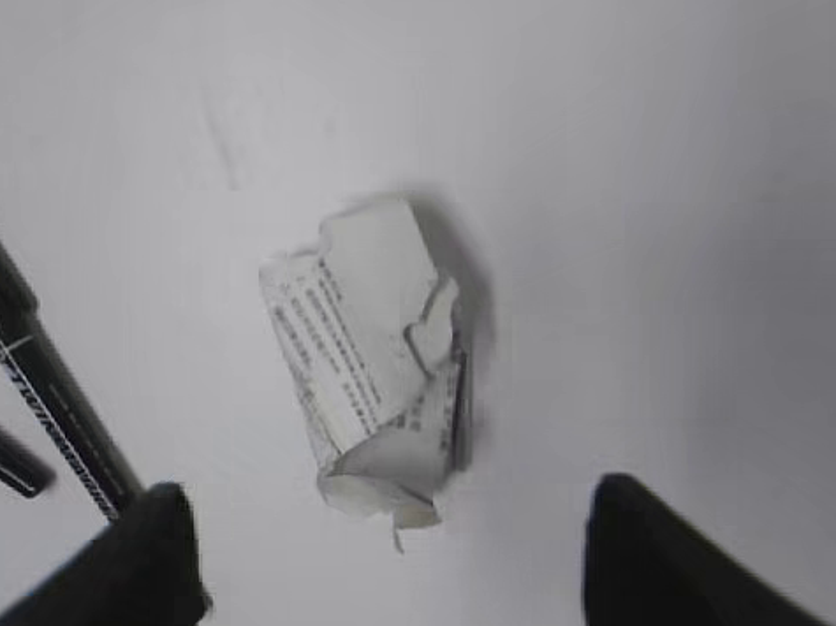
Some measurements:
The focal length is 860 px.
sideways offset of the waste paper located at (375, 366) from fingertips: left 0.3cm
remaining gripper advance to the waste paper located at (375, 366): 10.2cm
